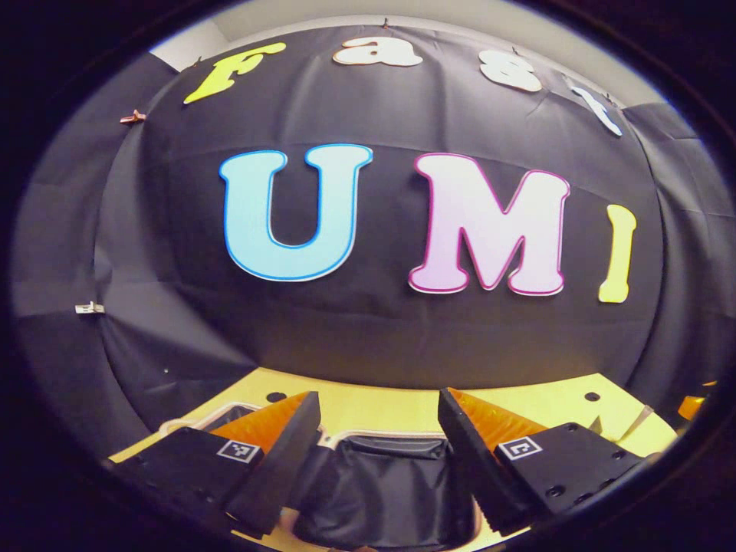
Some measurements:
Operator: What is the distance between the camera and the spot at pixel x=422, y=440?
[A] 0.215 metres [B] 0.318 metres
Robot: [B]
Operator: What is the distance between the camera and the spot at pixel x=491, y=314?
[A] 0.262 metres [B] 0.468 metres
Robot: [B]
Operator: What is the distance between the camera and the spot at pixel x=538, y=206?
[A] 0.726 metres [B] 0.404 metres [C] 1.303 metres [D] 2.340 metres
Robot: [B]
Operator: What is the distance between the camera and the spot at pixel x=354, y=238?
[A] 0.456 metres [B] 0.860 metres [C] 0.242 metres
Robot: [A]
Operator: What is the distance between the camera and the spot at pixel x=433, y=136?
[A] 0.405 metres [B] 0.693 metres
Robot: [A]
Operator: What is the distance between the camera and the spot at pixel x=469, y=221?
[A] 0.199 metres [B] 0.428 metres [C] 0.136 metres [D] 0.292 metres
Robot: [B]
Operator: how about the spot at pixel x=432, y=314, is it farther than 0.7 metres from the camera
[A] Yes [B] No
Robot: [B]
